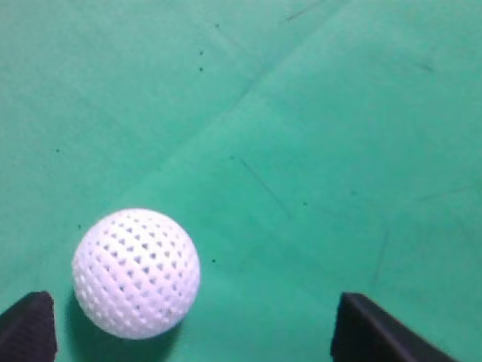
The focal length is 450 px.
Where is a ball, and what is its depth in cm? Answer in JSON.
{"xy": [135, 260], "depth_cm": 12.4}
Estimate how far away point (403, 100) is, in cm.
18.3
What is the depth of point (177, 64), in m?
0.172
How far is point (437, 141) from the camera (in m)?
0.184
